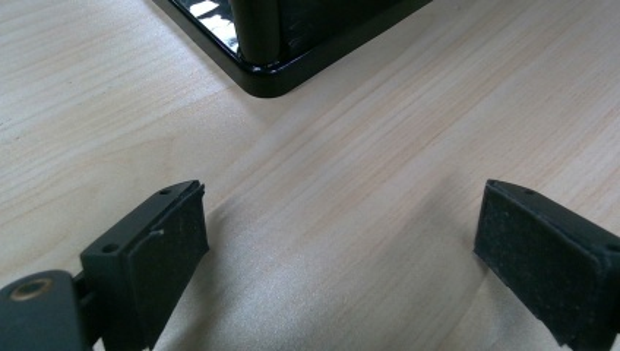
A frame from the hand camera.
**Work out how far the spot at pixel column 553, row 268 is from the camera's viewpoint. [centimeters] Return JSON.**
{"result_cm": 6.4}

**In the actual world, the spot at pixel column 344, row 250 is how far from the spot at pixel column 553, row 268? [centimeters] Return JSON.**
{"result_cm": 5.3}

**Compute the depth of the spot at pixel column 451, row 261 in camera coordinates. [centimeters] Return JSON.**
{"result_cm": 9.9}

**I want to know how far the spot at pixel column 344, row 250 is from the camera. [centimeters] Return JSON.**
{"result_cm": 10.1}

